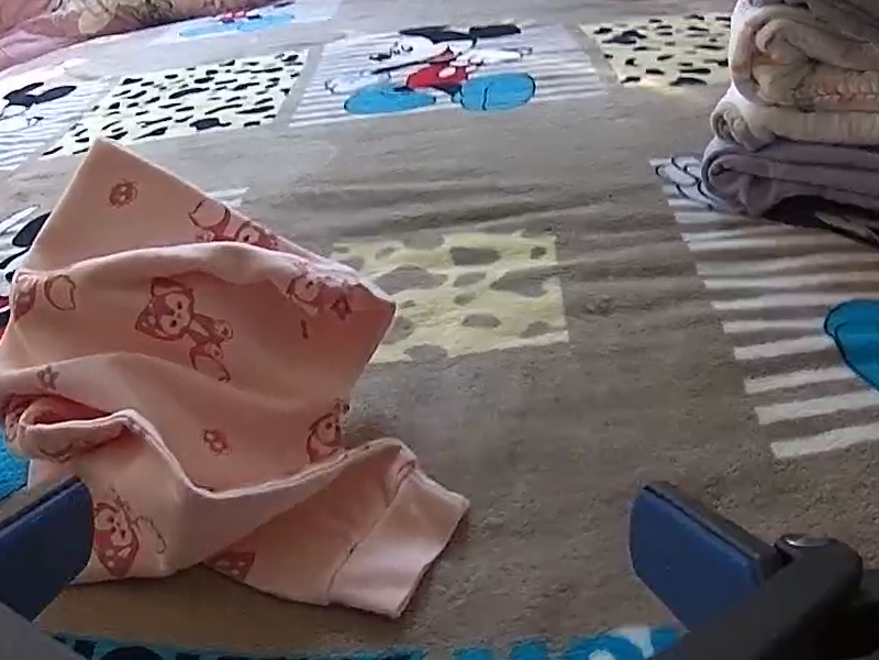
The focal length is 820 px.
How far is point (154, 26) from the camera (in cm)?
143.7
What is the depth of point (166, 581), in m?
0.309
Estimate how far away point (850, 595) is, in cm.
7.3
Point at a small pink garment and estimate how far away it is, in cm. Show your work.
Location: (181, 360)
Opposite edges: (144, 576), (313, 256)
Size in pixels = √((313 - 144)² + (576 - 256)²) = 362 px
Actual size ≈ 15.5 cm
Depth = focal length · actual size / size in pixels = 820 · 15.5 / 362 = 35.1 cm
